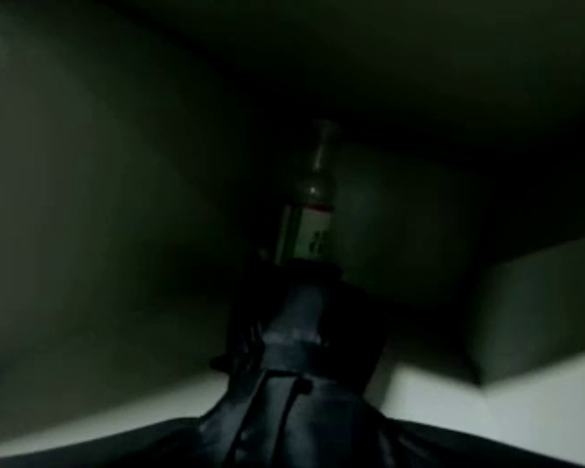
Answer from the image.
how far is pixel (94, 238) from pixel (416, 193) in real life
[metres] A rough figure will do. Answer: 0.33 metres or so.
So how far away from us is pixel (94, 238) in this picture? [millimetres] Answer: It's about 149 millimetres away.
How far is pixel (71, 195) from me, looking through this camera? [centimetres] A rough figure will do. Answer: The camera is 13 centimetres from pixel (71, 195).
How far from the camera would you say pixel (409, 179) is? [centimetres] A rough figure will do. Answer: It's about 32 centimetres away.
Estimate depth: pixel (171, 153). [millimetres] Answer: Around 195 millimetres.
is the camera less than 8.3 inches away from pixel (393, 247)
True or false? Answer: False.
